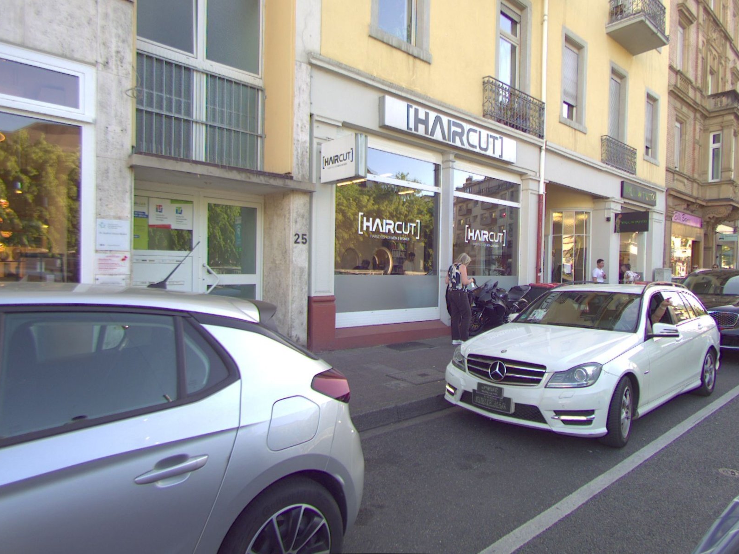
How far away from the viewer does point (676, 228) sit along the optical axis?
17.7m

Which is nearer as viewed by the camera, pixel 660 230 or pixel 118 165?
pixel 118 165

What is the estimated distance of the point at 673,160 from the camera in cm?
1737

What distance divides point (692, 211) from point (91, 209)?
70.7 ft

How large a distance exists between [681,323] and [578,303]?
3.68 ft

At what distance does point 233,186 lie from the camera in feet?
22.8

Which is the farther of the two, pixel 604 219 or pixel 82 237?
pixel 604 219

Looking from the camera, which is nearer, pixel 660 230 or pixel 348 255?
pixel 348 255

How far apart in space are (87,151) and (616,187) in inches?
561

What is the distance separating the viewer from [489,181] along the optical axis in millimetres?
12544

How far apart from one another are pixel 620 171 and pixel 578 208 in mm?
1614

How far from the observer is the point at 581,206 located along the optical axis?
46.9 ft

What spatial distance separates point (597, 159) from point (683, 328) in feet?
30.2

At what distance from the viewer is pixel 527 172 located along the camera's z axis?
438 inches

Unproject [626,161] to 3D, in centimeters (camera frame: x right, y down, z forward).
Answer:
(825, -357, 1446)

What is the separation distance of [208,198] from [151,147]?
1010 mm

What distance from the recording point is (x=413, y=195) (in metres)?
15.3

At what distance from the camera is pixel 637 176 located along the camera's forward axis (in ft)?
49.0

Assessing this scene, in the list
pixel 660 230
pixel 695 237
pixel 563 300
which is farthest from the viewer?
pixel 695 237

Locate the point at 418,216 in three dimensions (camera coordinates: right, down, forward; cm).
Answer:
(102, -120, 949)

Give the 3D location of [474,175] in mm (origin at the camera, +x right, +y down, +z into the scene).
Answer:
(2741, -2544, 11857)

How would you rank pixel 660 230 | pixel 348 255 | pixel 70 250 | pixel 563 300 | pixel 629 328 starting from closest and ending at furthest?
pixel 629 328 → pixel 70 250 → pixel 563 300 → pixel 348 255 → pixel 660 230

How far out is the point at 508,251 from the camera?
37.5 feet
